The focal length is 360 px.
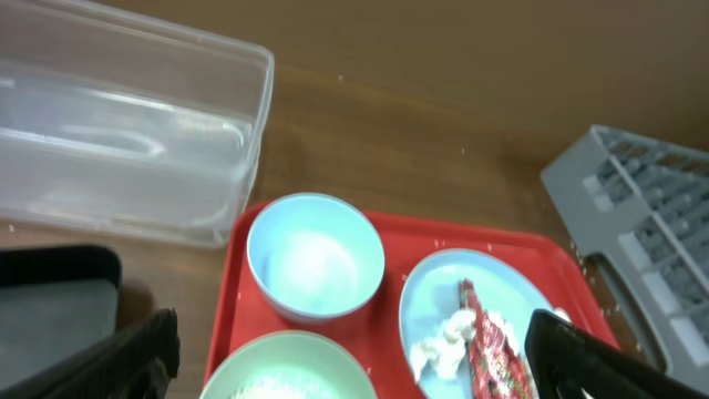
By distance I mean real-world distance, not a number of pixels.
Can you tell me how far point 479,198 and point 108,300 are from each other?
428mm

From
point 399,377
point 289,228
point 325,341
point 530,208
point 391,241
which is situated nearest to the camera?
point 325,341

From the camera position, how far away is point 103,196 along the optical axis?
29.8cm

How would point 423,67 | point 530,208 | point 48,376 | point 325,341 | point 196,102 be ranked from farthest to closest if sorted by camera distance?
1. point 423,67
2. point 530,208
3. point 196,102
4. point 325,341
5. point 48,376

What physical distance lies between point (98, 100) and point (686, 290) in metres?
0.673

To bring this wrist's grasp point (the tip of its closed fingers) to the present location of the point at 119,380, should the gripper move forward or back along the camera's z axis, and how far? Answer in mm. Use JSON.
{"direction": "back", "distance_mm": 23}

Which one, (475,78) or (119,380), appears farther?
(475,78)

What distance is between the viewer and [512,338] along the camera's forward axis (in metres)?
0.354

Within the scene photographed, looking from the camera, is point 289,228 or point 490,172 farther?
point 490,172

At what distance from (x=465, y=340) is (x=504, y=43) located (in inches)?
17.40

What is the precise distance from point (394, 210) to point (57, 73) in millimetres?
412

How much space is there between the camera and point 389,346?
0.316 m

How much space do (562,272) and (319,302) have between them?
311mm

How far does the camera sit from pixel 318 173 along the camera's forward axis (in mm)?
435

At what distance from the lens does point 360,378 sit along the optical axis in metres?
0.254

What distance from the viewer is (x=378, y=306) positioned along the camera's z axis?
0.338 metres

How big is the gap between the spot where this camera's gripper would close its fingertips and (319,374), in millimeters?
208

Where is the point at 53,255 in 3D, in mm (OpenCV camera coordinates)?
(-217, 39, 256)

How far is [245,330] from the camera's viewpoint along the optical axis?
0.949 ft

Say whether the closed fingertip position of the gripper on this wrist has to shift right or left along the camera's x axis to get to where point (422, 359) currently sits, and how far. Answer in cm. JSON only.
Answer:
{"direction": "right", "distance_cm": 5.6}

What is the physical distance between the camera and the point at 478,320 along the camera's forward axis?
0.344m

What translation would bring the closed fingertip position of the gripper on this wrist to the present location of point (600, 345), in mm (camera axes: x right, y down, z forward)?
(50, -5, -24)

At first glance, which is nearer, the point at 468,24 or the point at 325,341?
the point at 325,341

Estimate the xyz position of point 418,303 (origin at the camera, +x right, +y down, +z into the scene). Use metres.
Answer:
(0.061, 0.100, 0.353)

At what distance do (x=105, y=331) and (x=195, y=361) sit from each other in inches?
2.67

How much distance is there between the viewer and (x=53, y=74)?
398mm

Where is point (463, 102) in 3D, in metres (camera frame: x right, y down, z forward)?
(0.186, -0.170, 0.619)
